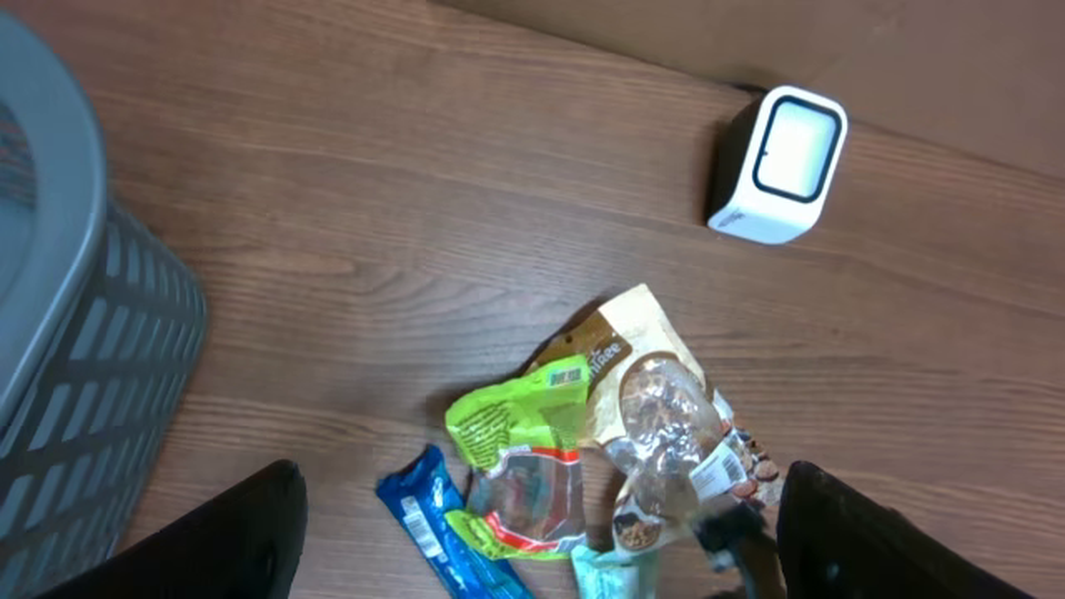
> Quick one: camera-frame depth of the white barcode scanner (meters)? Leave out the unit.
0.470
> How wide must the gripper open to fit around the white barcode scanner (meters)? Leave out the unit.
0.105
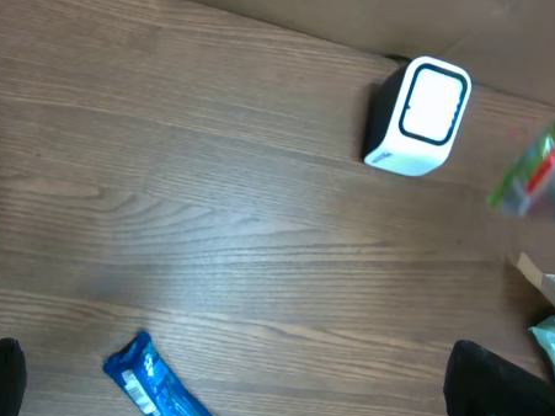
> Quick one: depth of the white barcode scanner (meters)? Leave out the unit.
0.458
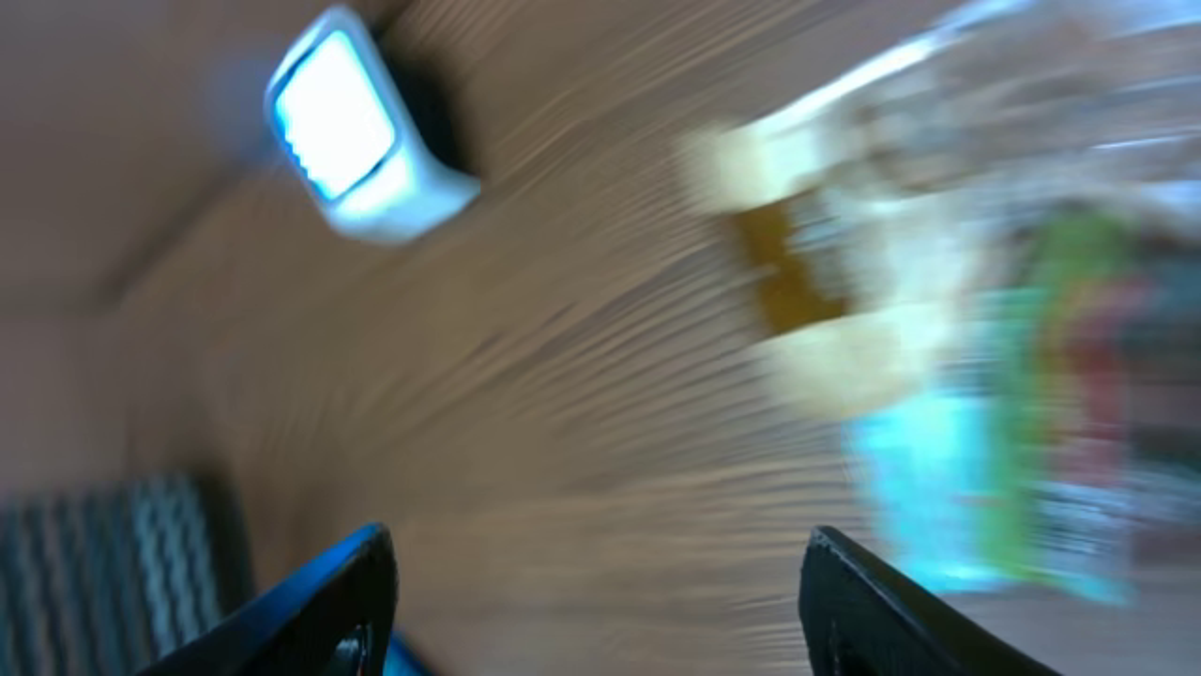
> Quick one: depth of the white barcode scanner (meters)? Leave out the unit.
0.390
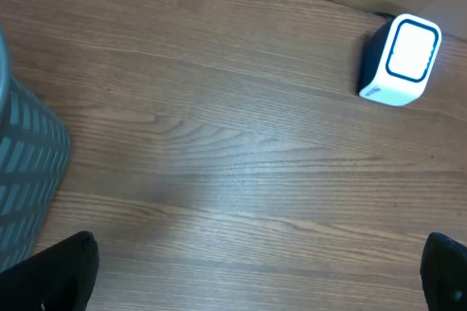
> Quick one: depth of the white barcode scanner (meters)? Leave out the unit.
0.456
